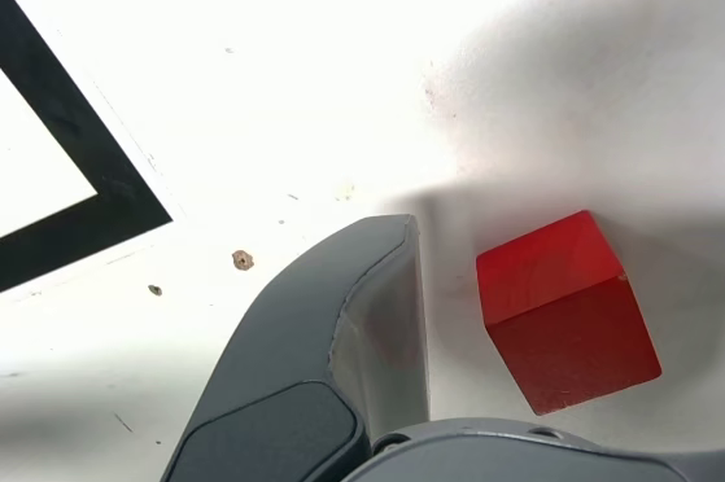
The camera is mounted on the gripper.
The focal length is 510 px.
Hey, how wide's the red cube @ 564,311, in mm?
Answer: 39mm
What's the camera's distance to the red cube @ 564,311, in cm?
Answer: 13.6cm
